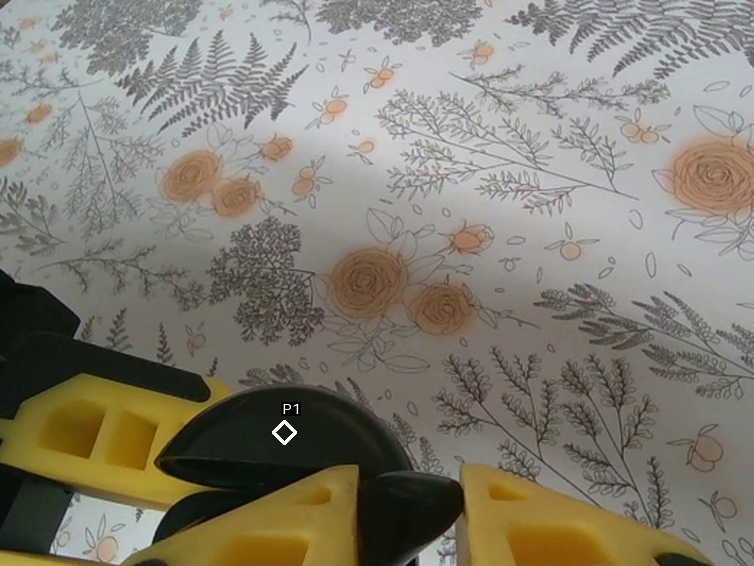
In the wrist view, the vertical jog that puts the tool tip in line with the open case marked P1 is 0.7 cm up.
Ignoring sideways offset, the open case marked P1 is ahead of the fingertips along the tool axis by 0.8 cm.
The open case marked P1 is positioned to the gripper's left.
